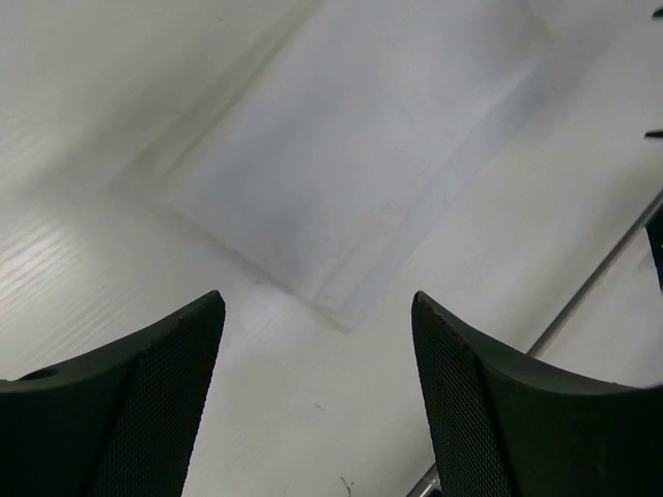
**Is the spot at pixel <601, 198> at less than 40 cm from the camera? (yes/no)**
no

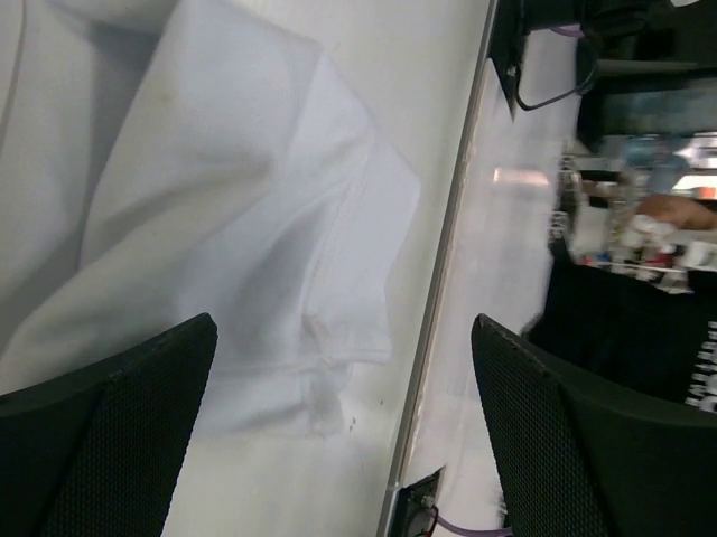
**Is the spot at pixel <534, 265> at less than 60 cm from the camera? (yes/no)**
no

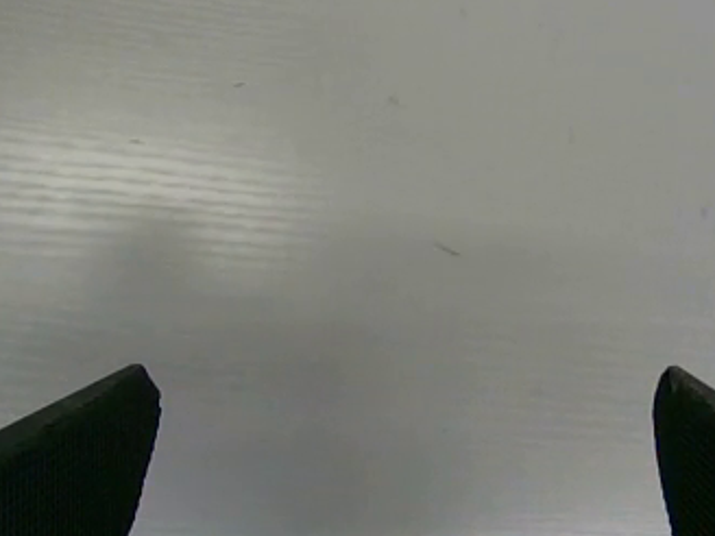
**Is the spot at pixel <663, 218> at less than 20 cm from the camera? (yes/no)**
no

